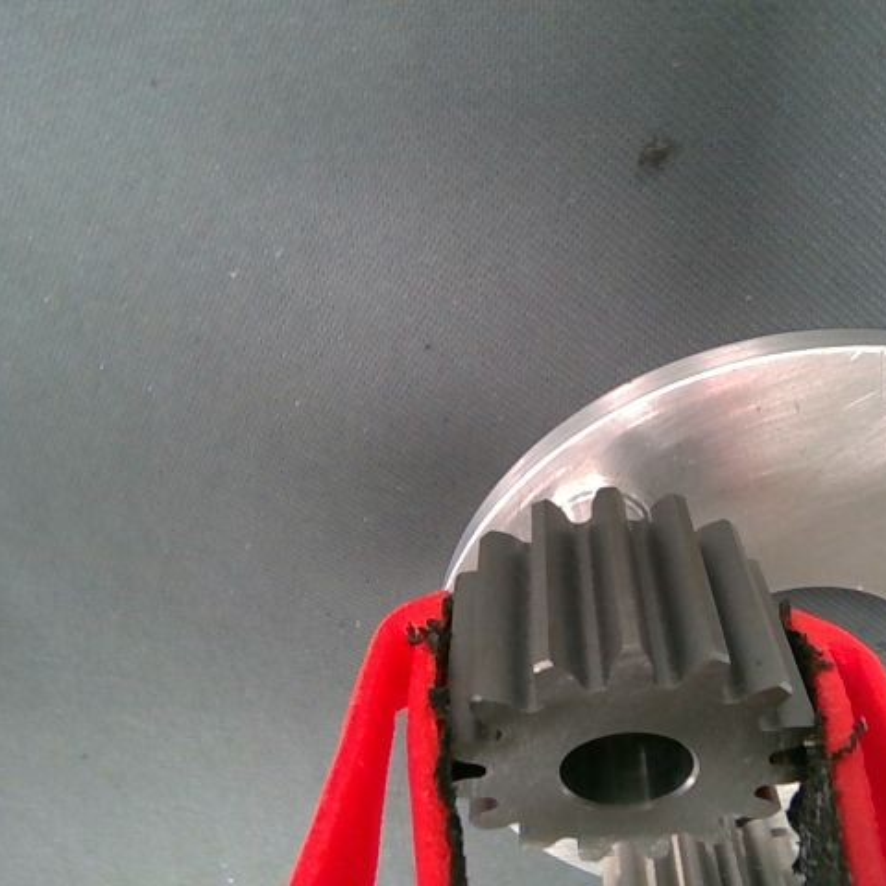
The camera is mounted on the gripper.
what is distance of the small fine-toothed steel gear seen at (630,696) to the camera 0.074 metres
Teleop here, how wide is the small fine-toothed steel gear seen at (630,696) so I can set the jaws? 0.038 metres
